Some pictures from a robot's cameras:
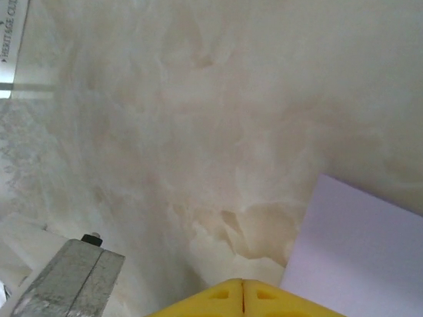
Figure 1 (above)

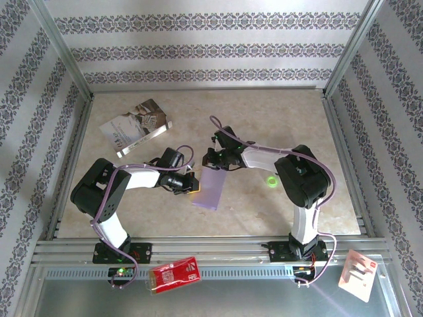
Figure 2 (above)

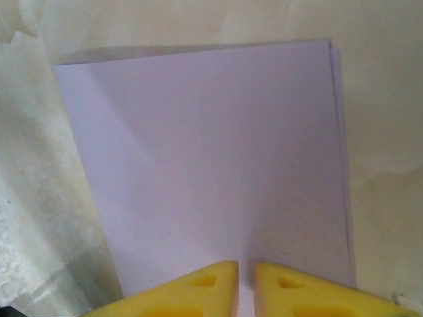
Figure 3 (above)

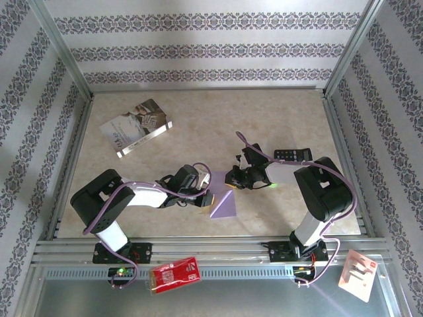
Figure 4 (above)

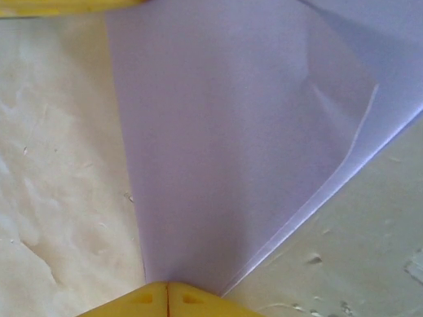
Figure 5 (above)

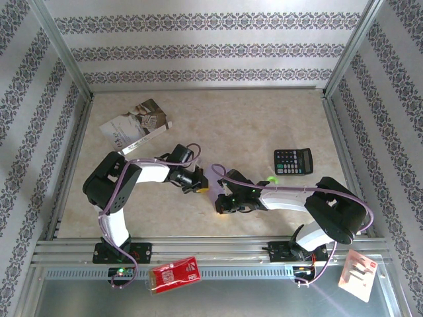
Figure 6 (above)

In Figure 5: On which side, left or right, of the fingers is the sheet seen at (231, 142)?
To center on the sheet seen at (231, 142), the arm must translate right.
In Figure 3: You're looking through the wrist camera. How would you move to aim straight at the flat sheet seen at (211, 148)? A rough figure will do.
Along its own axes, the gripper should go toward the flat sheet seen at (211, 148) by 1 cm left and 3 cm up.
